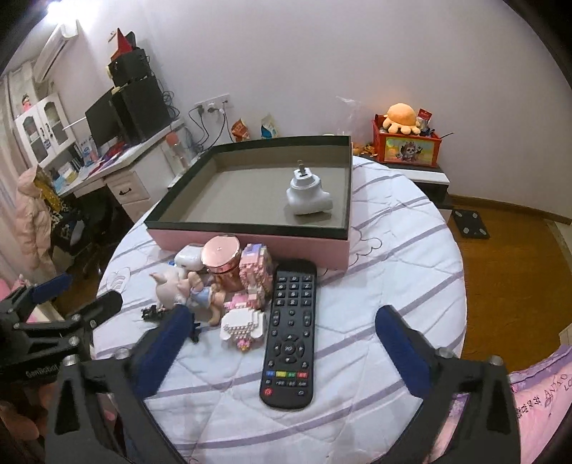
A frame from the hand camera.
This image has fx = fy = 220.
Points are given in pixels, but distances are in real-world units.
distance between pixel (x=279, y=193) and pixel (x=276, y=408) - 29.7 centimetres
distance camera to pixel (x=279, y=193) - 34.9 centimetres
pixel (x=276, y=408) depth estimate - 15.0 centimetres
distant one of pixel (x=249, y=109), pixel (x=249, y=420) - Pixel (x=249, y=109)
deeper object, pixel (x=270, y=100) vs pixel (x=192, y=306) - Pixel (x=270, y=100)
